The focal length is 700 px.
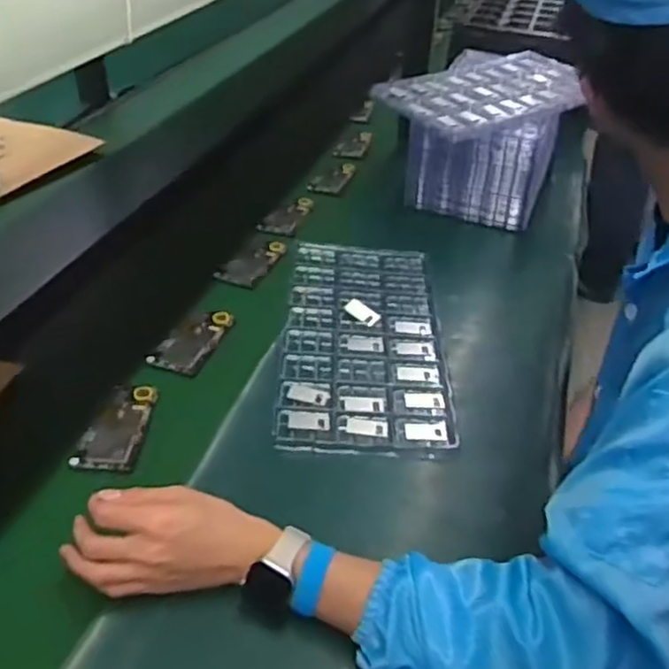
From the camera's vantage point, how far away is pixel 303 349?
85.1cm

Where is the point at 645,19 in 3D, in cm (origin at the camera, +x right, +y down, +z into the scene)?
(21.7, -21.9, 48.6)

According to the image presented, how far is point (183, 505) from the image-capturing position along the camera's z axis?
1.872 feet

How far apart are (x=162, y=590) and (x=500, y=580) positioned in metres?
0.265

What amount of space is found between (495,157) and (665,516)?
68.3 cm

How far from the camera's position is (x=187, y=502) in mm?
574

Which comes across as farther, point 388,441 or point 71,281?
point 71,281

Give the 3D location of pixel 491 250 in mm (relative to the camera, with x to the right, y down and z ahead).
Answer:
(265, -141, 1177)

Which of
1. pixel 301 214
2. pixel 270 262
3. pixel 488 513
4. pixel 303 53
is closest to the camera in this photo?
pixel 488 513

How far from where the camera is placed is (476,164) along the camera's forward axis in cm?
105.3

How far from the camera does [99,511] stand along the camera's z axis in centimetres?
56.5

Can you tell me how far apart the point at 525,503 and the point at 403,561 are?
14.5 centimetres

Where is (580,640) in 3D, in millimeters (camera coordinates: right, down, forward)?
(175, 218, 498)

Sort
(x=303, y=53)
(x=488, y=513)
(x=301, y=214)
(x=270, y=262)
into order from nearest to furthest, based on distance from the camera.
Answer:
1. (x=488, y=513)
2. (x=270, y=262)
3. (x=301, y=214)
4. (x=303, y=53)

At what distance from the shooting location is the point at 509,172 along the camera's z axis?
105.0 centimetres

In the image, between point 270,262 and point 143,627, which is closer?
point 143,627

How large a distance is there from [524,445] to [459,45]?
3.349ft

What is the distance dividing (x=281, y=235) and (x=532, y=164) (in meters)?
0.393

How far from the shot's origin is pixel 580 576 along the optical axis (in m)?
0.492

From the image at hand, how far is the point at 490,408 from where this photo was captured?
0.758 m

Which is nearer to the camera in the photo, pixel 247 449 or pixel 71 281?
pixel 247 449

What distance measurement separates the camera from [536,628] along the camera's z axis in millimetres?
494

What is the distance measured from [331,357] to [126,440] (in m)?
0.253
